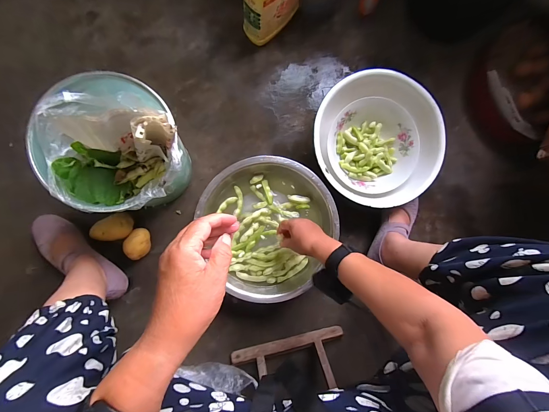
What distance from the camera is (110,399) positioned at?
0.613ft

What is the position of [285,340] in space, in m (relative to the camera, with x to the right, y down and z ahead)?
(0.028, 0.320, 0.623)

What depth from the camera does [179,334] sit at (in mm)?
205

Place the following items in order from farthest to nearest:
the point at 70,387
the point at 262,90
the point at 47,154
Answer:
the point at 262,90
the point at 47,154
the point at 70,387

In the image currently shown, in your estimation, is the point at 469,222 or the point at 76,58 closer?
the point at 76,58

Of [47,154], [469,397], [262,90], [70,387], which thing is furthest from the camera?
[262,90]

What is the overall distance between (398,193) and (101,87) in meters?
0.615

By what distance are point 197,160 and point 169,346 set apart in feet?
1.657

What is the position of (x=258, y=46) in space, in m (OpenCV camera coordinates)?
(-0.037, -0.383, 0.666)

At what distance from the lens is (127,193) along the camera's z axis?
0.500 m

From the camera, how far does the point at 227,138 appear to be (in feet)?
2.160

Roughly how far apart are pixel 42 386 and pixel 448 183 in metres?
0.854

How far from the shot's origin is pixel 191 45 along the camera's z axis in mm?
651

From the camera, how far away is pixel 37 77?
593 mm

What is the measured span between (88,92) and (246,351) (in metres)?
0.594

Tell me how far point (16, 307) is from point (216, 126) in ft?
1.984

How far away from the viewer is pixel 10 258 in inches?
24.01

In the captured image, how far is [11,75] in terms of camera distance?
0.639 meters

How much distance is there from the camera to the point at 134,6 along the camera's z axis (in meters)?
0.634

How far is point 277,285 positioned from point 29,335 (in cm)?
41.0

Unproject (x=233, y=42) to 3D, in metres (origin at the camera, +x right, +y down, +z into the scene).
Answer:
(-0.096, -0.390, 0.661)

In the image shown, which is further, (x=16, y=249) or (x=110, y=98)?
(x=16, y=249)

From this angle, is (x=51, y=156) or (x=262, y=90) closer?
(x=51, y=156)
